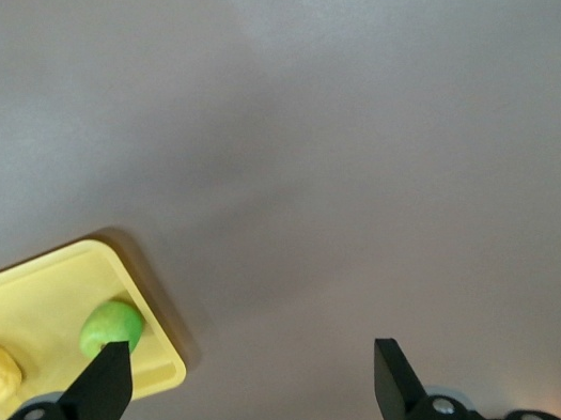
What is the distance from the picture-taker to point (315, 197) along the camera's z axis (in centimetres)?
53.3

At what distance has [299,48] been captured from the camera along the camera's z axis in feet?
1.519

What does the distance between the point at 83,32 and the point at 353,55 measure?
309 mm

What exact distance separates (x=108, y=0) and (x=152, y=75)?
0.091m

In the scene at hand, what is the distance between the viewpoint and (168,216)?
21.71 inches

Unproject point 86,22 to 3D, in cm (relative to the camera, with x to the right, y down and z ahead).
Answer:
(-22.1, -21.3, 46.0)

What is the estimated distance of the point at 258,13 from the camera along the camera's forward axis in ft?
1.478

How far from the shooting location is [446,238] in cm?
55.0

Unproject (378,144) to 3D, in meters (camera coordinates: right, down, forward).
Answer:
(0.120, -0.080, 0.503)

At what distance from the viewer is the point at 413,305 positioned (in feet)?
1.946

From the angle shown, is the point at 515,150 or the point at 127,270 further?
the point at 127,270

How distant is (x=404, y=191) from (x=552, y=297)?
0.274 metres

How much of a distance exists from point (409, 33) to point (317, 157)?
0.572 feet

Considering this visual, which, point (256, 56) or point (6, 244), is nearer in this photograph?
point (256, 56)

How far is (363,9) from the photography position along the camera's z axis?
17.49 inches

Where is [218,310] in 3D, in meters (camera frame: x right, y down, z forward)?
(-0.090, 0.146, 0.608)

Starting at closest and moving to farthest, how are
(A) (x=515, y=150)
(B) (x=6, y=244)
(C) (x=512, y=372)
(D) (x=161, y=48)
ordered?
(D) (x=161, y=48)
(A) (x=515, y=150)
(B) (x=6, y=244)
(C) (x=512, y=372)

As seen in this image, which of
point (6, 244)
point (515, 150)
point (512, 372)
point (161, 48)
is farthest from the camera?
point (512, 372)

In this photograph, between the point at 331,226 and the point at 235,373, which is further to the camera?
the point at 235,373

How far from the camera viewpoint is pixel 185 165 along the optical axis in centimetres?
52.3

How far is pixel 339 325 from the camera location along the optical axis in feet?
2.004

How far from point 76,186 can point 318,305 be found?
36.8 centimetres

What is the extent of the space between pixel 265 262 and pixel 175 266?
12.6 centimetres
